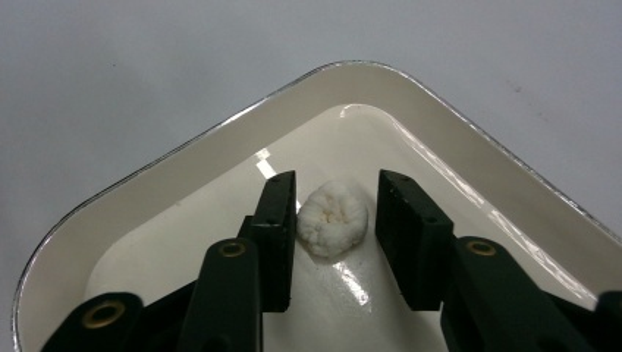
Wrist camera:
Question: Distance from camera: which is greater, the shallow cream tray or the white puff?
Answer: shallow cream tray

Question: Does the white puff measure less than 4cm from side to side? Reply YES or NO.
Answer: YES

